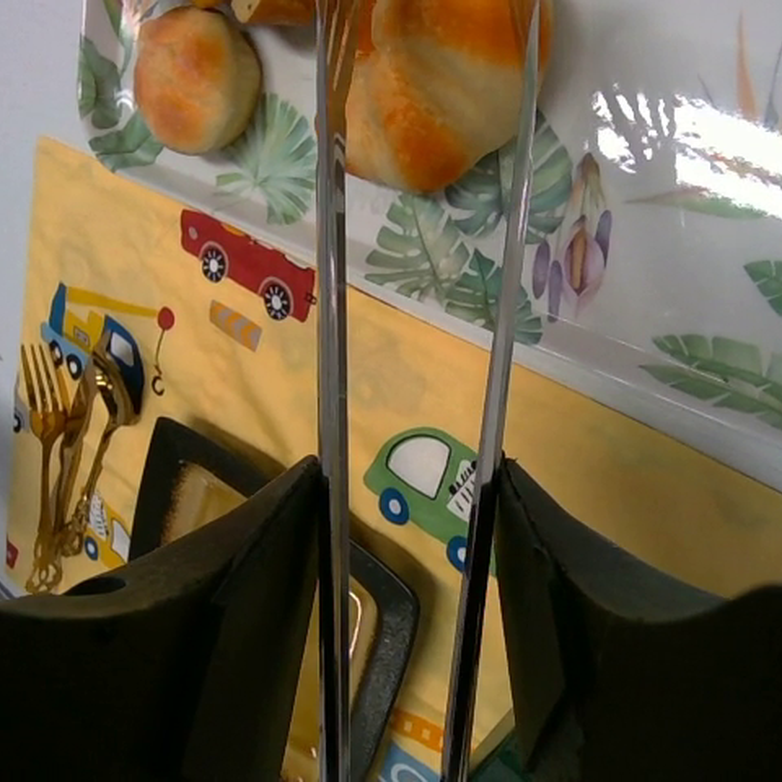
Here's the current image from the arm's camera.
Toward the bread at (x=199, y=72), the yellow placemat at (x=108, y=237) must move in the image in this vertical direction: up.
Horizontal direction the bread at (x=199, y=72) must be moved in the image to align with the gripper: right.
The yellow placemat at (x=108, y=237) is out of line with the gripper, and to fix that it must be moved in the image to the right.
